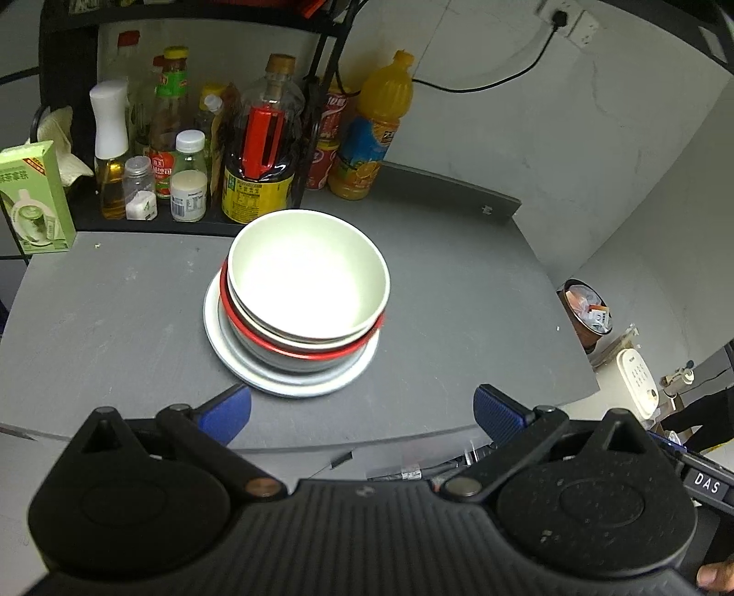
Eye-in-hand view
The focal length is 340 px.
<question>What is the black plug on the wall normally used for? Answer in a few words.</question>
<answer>Connecting a device to electricity</answer>
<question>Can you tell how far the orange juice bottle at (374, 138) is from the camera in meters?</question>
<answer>0.472 m</answer>
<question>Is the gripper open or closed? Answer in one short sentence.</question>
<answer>The gripper is open, with its two jaws held wide apart.</answer>
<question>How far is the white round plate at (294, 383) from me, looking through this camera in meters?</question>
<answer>0.307 m</answer>
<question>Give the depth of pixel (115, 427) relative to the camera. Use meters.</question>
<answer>0.070 m</answer>
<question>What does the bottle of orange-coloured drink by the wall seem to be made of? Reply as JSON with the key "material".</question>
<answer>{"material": "plastic"}</answer>
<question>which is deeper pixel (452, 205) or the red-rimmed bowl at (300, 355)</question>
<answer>pixel (452, 205)</answer>
